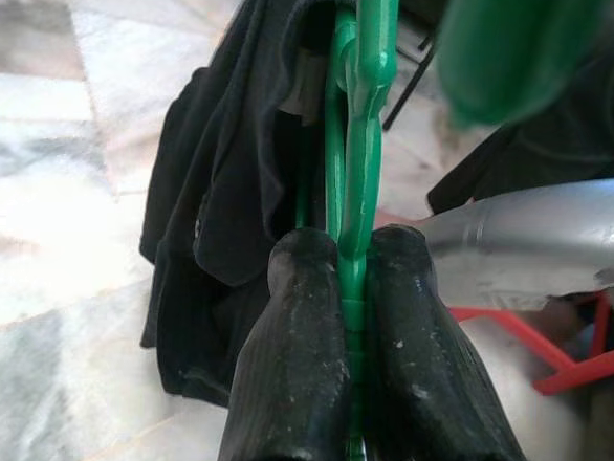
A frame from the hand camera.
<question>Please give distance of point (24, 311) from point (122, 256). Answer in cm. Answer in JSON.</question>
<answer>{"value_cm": 18.2}</answer>
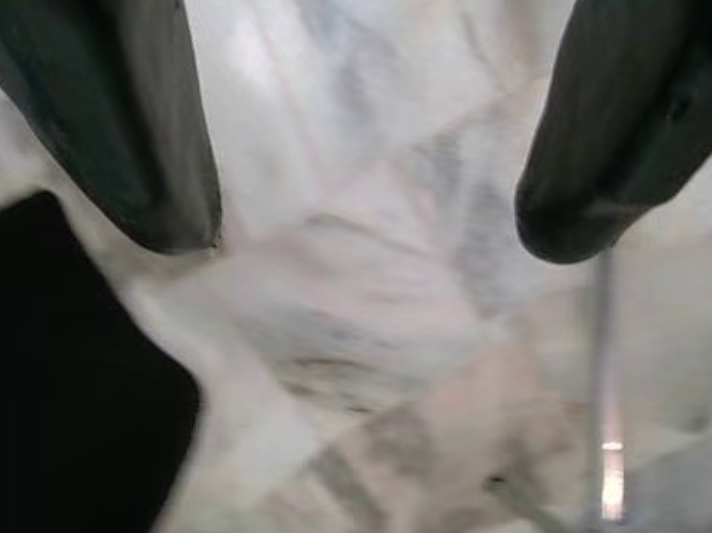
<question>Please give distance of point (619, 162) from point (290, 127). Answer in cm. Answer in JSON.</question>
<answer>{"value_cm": 73.1}</answer>
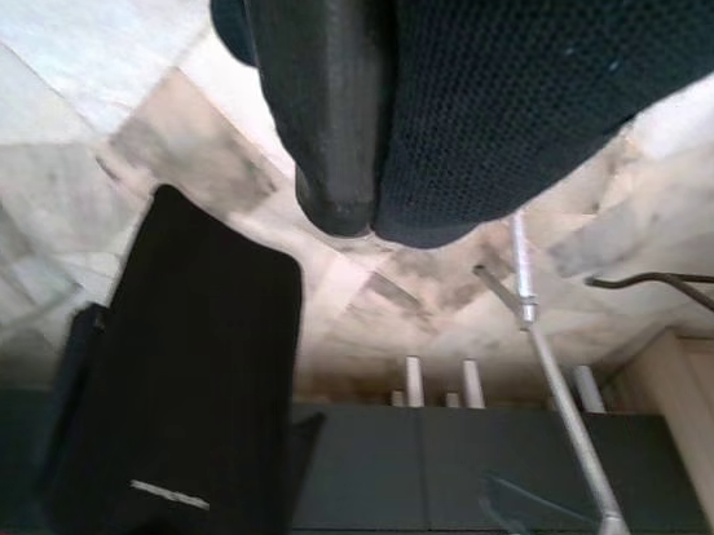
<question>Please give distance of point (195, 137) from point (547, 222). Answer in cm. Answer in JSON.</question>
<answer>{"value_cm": 79.4}</answer>
